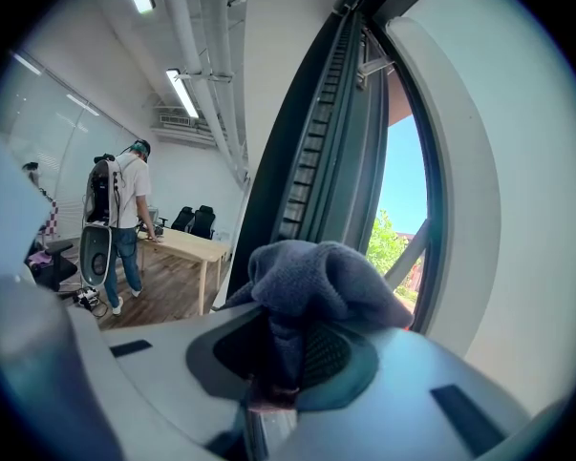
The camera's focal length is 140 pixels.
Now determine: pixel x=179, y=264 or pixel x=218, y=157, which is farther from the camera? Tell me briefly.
Of the pair pixel x=179, y=264 and pixel x=218, y=157, the one farther out is pixel x=218, y=157.
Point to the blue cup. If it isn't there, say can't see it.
can't see it
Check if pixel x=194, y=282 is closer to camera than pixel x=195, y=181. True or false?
true
